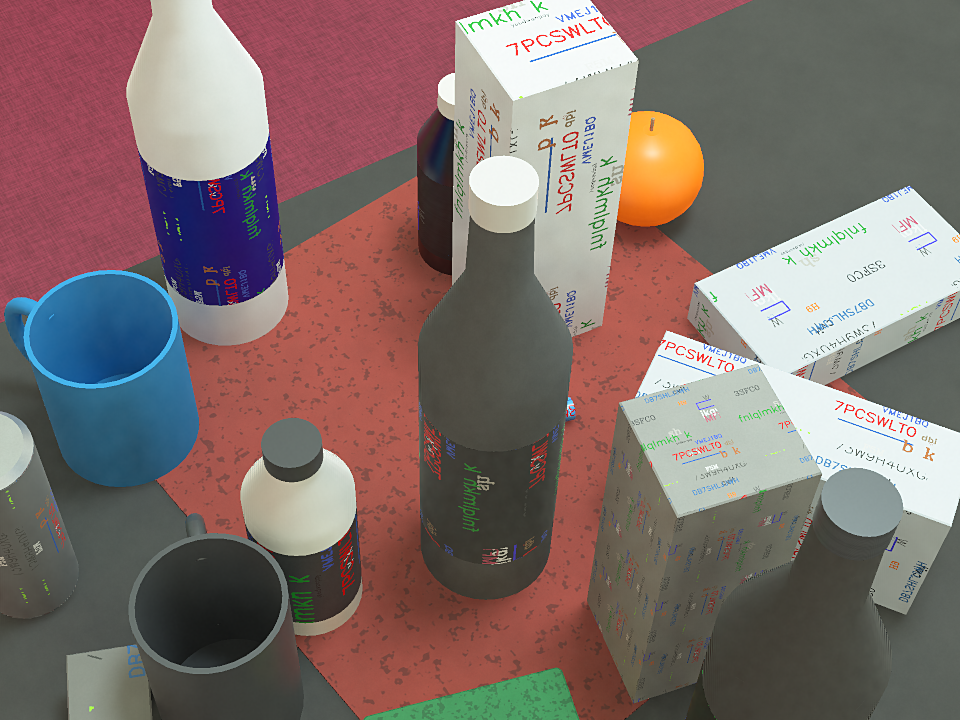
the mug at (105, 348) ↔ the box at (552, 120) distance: 32 centimetres
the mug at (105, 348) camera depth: 94 centimetres
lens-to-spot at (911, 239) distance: 100 centimetres
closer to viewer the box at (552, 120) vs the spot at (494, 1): the box at (552, 120)
